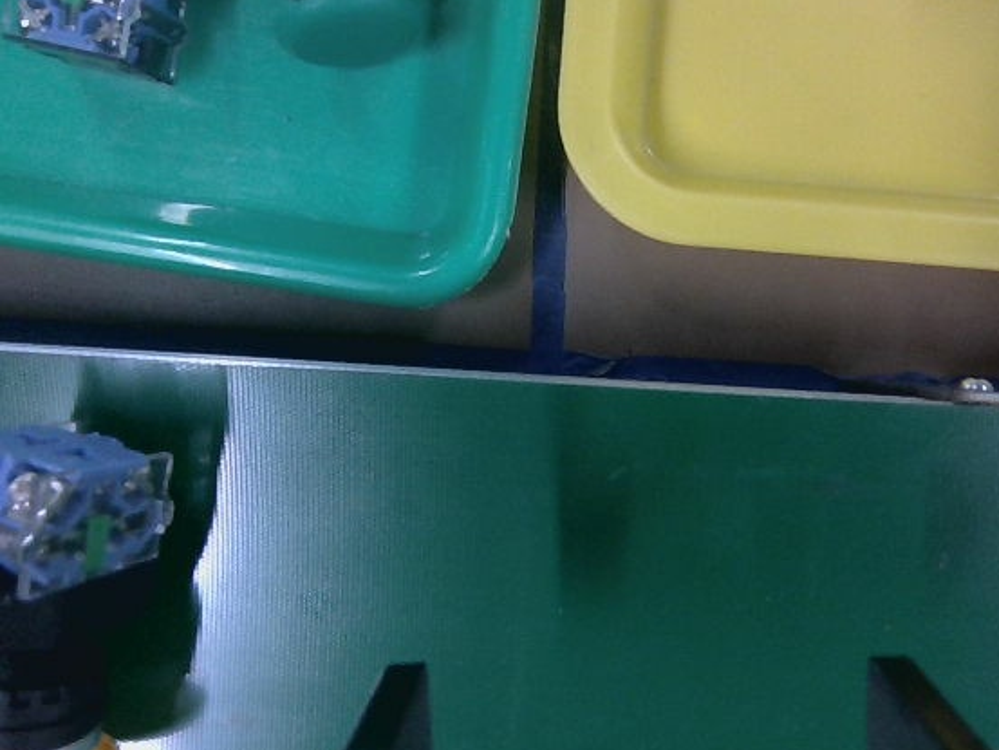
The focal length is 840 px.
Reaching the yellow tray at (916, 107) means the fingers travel 86mm right, 129mm up and 102mm forward.
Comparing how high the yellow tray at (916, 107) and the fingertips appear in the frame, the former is higher.
